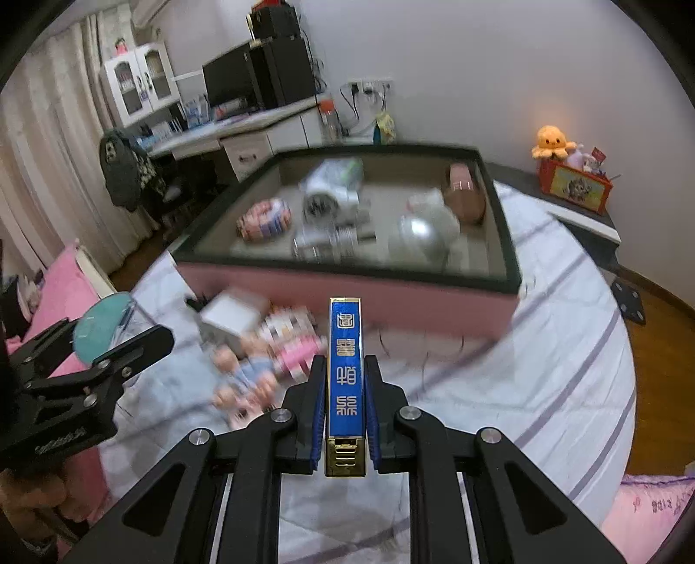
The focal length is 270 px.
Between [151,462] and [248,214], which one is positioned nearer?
[151,462]

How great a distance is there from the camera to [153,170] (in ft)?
4.34

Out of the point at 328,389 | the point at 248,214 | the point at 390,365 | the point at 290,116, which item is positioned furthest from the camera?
the point at 290,116

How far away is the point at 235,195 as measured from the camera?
0.928 ft

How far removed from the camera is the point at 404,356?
174mm

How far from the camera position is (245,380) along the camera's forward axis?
0.475 ft

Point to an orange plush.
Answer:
(554, 139)

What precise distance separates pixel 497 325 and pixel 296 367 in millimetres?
134

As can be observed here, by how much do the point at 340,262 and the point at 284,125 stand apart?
44.86 inches

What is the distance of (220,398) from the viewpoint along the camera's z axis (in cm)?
14.1

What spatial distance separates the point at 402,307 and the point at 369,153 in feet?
0.79

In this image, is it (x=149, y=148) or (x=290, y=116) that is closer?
(x=290, y=116)

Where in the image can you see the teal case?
(102, 323)

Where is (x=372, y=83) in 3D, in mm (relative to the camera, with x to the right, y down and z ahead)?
(150, -1050, 1002)

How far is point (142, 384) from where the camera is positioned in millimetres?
183

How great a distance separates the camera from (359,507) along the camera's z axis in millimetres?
114

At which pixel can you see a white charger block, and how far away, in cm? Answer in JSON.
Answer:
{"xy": [230, 314], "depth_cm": 18.1}

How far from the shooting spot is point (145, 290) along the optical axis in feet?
0.89

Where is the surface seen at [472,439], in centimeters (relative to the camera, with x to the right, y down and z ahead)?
(4.0, 4.3, 6.6)

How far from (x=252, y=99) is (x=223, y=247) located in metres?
1.55
